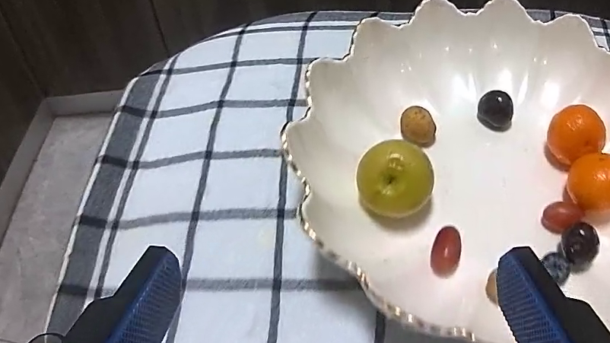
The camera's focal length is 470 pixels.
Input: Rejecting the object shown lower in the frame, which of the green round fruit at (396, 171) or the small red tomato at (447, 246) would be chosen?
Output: The green round fruit
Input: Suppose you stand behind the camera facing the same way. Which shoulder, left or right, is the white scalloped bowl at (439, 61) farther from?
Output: Left
